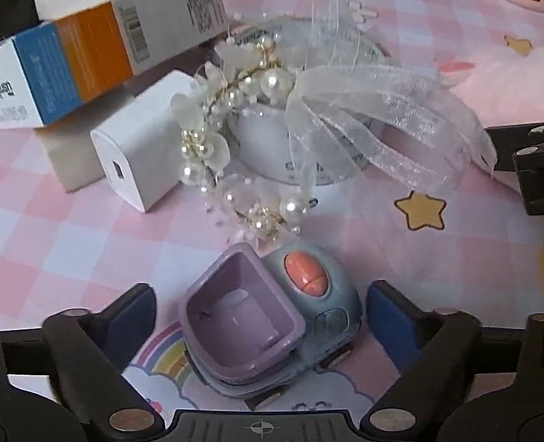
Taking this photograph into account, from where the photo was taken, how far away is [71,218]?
0.648 feet

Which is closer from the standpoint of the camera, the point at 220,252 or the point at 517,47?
the point at 220,252

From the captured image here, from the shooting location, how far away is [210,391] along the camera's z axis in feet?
0.505

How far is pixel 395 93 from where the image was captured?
121mm

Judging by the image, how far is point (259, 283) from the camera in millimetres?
124

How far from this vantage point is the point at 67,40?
16.4cm

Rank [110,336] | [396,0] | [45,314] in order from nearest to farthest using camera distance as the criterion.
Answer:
[110,336]
[45,314]
[396,0]

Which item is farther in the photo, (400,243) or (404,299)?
(400,243)

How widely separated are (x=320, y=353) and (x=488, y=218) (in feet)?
0.375

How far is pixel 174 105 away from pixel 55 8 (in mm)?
220

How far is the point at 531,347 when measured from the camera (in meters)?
0.078

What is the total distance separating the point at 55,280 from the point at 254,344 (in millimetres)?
107

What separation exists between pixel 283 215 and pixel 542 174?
9.3 centimetres

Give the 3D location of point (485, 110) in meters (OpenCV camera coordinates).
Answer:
(0.097, -0.048, 0.180)

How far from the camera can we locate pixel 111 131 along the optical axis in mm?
170

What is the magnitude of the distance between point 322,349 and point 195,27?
0.186 metres

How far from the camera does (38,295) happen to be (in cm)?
17.3

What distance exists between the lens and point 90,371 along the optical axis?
7.5 centimetres

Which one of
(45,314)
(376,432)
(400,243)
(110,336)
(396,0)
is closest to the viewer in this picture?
(376,432)

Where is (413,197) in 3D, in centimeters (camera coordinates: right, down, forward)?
(6.8, -1.1, 20.6)

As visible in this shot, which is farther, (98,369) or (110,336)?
(110,336)

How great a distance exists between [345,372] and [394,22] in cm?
25.7

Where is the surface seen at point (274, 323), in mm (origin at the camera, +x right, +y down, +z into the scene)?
(1, 29, 122)
